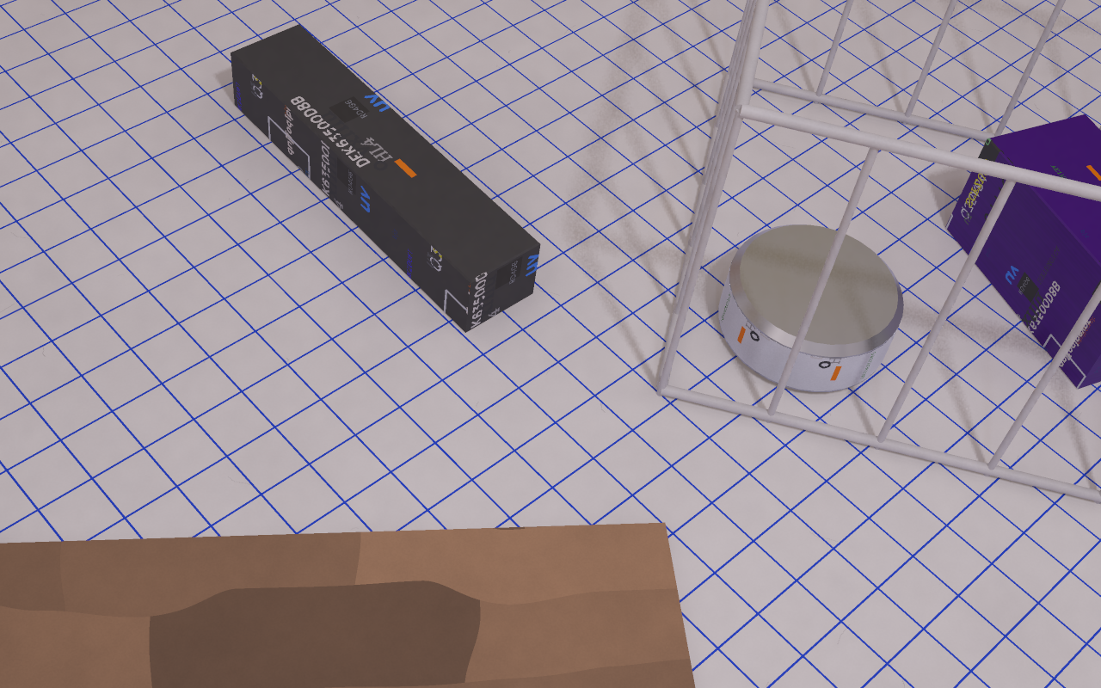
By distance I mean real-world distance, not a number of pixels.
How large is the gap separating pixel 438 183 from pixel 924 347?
0.243 meters

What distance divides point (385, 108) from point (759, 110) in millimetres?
249

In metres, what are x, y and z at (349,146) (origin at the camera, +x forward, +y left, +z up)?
(0.690, 0.099, 0.097)

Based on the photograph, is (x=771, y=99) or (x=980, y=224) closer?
(x=980, y=224)

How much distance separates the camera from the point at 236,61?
0.724 meters

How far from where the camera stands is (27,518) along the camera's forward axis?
581mm

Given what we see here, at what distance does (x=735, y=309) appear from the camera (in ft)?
2.175

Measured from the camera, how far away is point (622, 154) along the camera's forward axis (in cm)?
76.3

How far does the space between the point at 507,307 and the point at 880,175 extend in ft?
0.780

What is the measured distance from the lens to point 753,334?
0.657 m

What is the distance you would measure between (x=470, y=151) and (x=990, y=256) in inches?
10.95

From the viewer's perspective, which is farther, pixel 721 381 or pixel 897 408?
pixel 721 381

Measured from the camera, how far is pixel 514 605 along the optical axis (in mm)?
577

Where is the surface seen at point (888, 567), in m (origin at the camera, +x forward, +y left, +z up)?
(0.613, -0.148, -0.098)

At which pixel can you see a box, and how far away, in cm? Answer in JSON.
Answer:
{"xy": [385, 177], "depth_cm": 67.9}

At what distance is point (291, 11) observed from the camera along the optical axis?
80.9cm

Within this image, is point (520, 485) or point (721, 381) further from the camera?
point (721, 381)

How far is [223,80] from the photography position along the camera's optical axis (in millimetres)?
765
